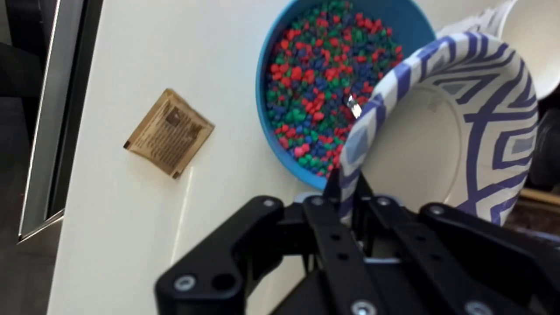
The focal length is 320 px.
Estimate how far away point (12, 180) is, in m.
0.88
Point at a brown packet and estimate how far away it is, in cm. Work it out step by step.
Location: (172, 132)
Edges: (151, 161), (190, 107)
Span in pixels = √((190 − 151)² + (161 − 107)²) = 67 px
Real span ≈ 5.6 cm
Distance from the camera = focal length × real span / span in pixels = 320 × 5.6 / 67 = 26.7 cm
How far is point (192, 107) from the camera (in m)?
0.28
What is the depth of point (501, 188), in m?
0.19
